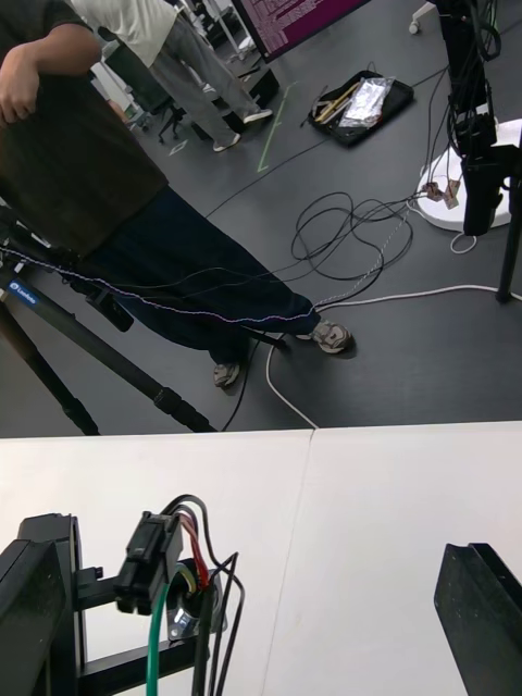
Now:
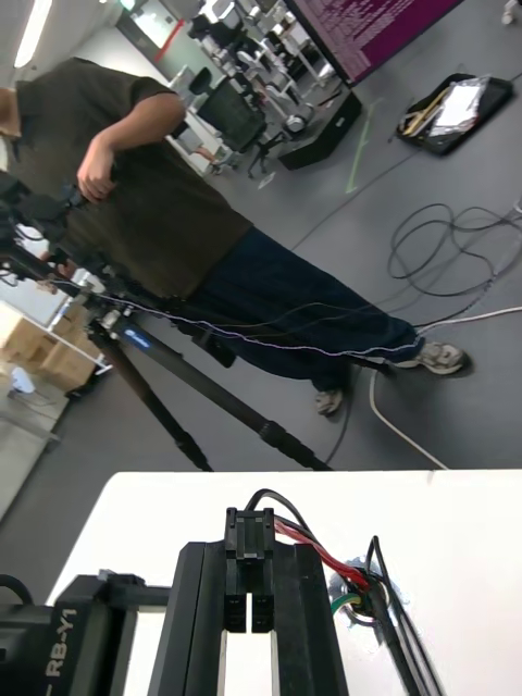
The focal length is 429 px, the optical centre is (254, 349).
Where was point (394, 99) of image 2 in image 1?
[309, 85]
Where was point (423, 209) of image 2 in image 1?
[327, 195]
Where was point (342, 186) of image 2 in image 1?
[253, 164]
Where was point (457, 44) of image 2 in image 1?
[369, 42]
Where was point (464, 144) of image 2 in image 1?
[368, 139]
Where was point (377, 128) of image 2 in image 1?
[291, 111]
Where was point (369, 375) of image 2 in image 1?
[266, 351]
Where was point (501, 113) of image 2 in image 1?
[402, 115]
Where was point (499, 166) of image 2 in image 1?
[396, 164]
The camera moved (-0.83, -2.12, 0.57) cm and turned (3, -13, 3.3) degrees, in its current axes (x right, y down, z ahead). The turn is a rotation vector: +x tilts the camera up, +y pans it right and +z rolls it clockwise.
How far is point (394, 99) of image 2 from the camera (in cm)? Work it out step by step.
Match in image 1: (309, 85)
Lens distortion: small
Corrected for the turn = (309, 85) rotated by (-3, 13, -3.3) degrees = (394, 97)
Parallax in y = 97 - 99 = -2 px, too small to triangulate
Depth ≈ 276.7 cm
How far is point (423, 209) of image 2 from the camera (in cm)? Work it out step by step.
Match in image 1: (327, 195)
Lens distortion: small
Corrected for the turn = (327, 195) rotated by (-3, 13, -3.3) degrees = (422, 204)
Parallax in y = 204 - 209 = -5 px, too small to triangulate
Depth ≈ 184.2 cm
